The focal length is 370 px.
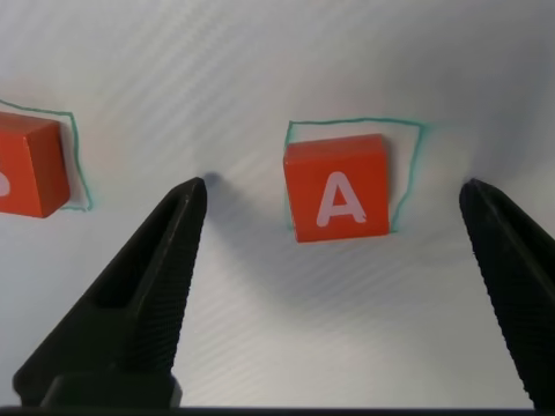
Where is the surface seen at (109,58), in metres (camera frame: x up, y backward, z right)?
(0.044, -0.112, -0.049)

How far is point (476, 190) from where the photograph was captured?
0.110 m

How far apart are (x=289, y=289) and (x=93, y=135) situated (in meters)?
0.088

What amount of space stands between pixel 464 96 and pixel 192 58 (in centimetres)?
8.1

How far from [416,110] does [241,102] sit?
0.053 metres

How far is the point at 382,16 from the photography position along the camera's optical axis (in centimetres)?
9.9

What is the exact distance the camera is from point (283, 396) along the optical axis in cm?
17.8

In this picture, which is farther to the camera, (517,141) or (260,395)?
(260,395)

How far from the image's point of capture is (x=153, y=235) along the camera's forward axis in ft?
0.336

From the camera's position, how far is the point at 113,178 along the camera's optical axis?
0.131 meters

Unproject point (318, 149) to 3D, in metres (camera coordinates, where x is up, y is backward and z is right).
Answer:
(0.018, -0.112, 0.013)

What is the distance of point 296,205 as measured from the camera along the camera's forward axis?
0.371 feet

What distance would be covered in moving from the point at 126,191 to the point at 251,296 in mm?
62

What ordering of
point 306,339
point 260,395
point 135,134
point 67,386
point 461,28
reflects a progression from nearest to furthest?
point 67,386
point 461,28
point 135,134
point 306,339
point 260,395

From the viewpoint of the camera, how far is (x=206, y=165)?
0.126m

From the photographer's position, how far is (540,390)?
79mm

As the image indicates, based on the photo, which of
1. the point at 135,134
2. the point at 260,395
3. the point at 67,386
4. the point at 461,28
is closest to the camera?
the point at 67,386

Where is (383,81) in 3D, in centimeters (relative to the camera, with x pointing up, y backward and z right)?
(3.7, -10.7, 3.1)

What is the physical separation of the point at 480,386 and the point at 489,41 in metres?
0.148

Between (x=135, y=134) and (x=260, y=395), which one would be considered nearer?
(x=135, y=134)

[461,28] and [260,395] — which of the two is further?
[260,395]

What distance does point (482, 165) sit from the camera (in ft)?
0.380

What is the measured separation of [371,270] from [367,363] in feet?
0.167
